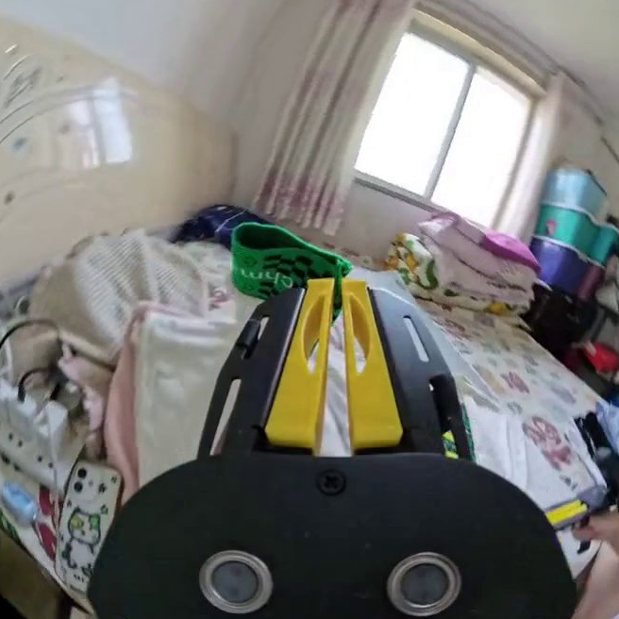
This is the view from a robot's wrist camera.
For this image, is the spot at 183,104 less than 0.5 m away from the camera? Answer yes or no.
no
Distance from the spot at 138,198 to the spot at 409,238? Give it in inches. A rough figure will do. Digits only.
68
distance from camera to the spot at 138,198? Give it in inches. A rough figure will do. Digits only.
40
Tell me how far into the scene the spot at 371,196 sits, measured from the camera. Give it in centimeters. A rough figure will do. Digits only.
206
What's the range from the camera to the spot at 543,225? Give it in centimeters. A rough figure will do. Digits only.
172
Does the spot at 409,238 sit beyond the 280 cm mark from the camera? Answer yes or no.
no
